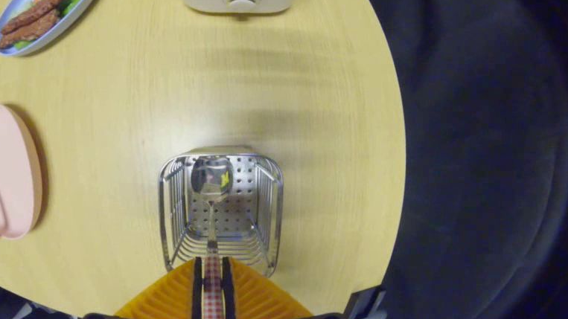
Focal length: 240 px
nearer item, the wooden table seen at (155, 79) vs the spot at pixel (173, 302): The spot at pixel (173, 302).
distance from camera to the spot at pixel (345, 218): 11.1 inches.
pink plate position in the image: (17, 172)
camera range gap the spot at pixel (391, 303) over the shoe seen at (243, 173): Can't see any shoe.
